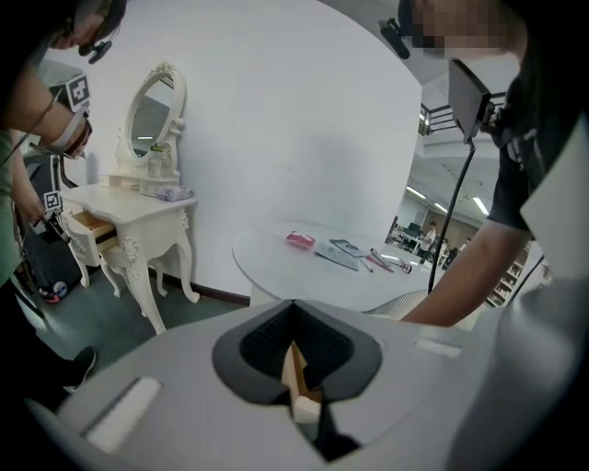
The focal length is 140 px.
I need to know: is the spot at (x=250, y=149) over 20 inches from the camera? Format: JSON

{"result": true}

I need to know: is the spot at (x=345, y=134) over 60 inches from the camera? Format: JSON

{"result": false}

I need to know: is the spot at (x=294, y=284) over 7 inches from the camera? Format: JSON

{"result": true}

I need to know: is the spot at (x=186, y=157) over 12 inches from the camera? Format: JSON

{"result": true}

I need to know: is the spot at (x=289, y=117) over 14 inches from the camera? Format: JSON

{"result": true}

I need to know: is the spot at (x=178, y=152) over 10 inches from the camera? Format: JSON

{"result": true}

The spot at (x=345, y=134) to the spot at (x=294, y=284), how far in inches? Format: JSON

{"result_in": 30.6}

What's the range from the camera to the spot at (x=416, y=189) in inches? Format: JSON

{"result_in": 138.6}

